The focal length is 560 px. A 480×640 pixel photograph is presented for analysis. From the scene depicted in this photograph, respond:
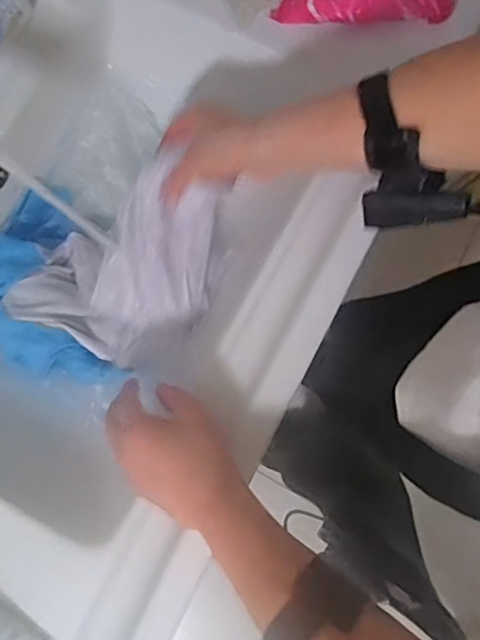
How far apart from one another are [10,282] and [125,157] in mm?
198

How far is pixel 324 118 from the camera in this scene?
0.379 m

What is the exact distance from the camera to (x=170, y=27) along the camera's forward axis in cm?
54.9

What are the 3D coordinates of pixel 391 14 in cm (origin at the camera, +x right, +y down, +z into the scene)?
(14.5, -29.6, 52.3)

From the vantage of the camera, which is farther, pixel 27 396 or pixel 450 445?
pixel 27 396

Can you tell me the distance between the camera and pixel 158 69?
23.04 inches

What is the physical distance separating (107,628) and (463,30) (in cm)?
61.9

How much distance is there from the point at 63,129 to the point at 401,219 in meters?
0.393

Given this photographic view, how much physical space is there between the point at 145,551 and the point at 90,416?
0.141 m

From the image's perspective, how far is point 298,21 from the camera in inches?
20.90

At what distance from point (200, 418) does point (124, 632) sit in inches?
7.45

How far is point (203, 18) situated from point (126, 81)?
0.115 metres

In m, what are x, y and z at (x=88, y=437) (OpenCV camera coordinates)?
(-0.151, 0.113, 0.551)

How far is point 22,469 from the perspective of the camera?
498 mm

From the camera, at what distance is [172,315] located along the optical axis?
53.2cm

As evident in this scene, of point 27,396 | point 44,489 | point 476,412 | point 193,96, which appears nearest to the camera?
point 476,412

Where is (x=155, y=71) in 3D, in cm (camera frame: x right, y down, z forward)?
(-9.5, -27.9, 58.7)

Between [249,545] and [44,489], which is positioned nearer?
[249,545]

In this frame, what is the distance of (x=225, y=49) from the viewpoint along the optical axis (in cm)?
55.9

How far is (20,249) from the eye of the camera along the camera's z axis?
548 millimetres

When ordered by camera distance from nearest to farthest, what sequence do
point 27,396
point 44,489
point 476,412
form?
1. point 476,412
2. point 44,489
3. point 27,396

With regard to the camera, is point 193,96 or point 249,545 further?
point 193,96

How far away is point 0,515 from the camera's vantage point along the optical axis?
0.471m
